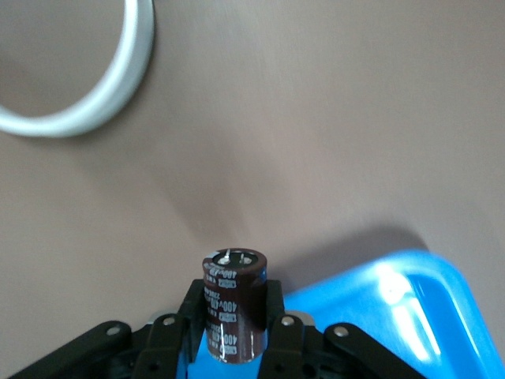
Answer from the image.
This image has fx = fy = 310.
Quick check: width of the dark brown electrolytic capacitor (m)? about 0.026 m
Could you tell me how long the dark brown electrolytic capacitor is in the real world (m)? about 0.050 m
